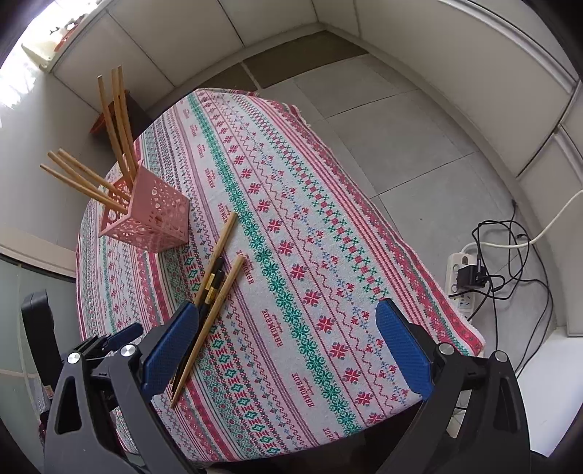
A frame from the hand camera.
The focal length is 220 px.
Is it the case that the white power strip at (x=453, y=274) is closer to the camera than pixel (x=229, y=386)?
no
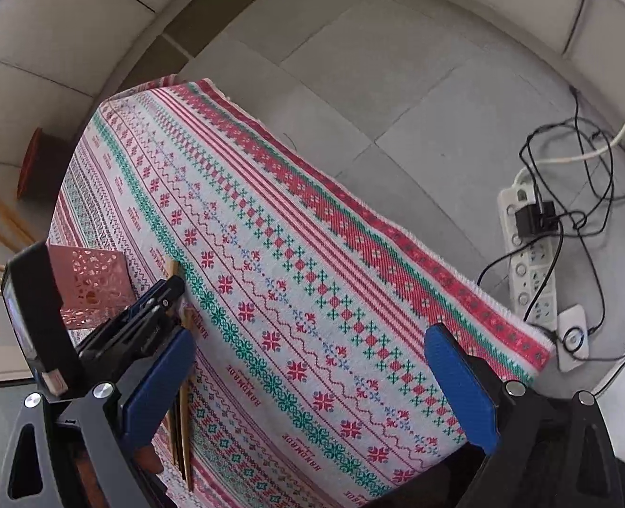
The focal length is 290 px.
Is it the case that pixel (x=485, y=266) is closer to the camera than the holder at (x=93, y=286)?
no
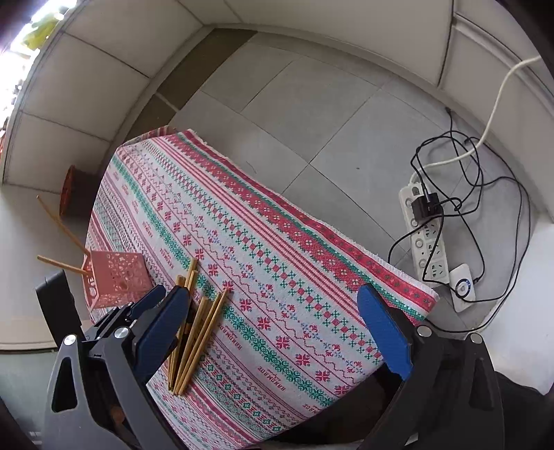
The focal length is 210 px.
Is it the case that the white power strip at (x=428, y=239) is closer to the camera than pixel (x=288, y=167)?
yes
